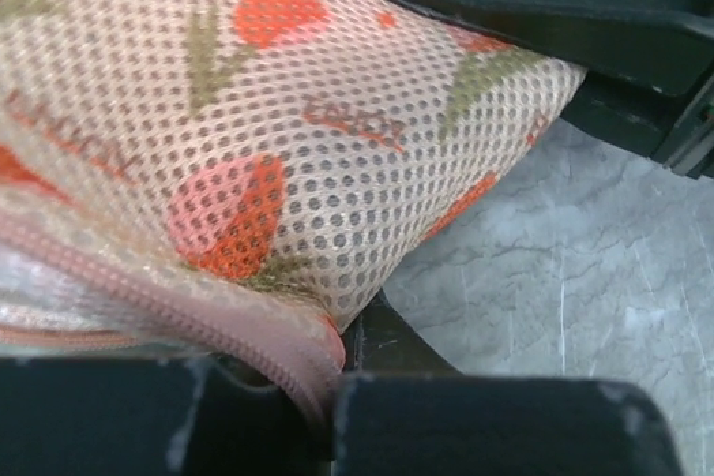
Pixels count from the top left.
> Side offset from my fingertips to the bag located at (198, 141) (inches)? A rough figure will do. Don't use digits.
one inch to the left
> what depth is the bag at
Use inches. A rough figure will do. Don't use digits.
four inches
